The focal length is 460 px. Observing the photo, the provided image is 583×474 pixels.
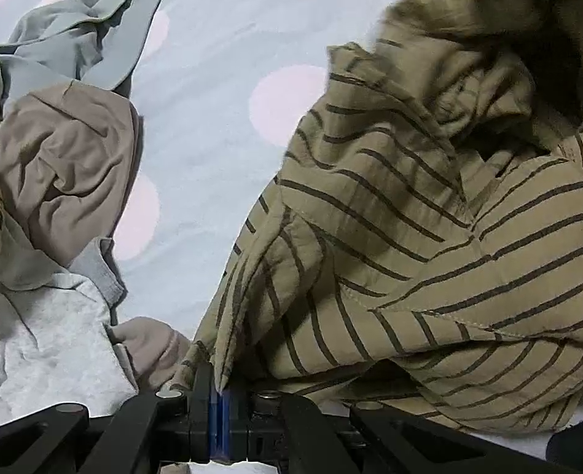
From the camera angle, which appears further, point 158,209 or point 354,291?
point 158,209

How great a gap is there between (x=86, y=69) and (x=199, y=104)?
104 mm

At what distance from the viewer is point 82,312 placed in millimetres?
236

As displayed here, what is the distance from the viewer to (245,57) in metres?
0.279

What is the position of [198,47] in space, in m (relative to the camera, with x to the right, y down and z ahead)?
(-0.062, -0.135, 0.295)

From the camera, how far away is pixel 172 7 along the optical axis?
0.320 metres

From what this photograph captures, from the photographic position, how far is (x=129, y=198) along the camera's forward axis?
0.876 feet

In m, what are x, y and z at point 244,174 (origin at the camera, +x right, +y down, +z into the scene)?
(-0.026, -0.035, 0.250)

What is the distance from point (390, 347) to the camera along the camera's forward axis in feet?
0.417

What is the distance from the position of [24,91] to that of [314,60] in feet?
0.664

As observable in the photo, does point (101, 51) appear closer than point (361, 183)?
No

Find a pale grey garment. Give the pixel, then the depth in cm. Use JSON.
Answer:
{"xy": [15, 347], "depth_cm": 22.4}

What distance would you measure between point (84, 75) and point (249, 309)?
0.261 metres

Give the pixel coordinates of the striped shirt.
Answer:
(464, 248)

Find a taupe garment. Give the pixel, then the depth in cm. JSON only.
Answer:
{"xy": [65, 161], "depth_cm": 24.9}

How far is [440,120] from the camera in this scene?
15.4 centimetres

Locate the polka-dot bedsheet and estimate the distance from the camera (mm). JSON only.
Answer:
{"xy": [219, 39], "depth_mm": 293}

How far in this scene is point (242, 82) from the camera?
0.893 feet

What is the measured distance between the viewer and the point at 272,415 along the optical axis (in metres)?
0.099

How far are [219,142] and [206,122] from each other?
0.064 ft

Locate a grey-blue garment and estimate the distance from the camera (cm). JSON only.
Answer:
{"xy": [95, 34], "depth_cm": 31.2}
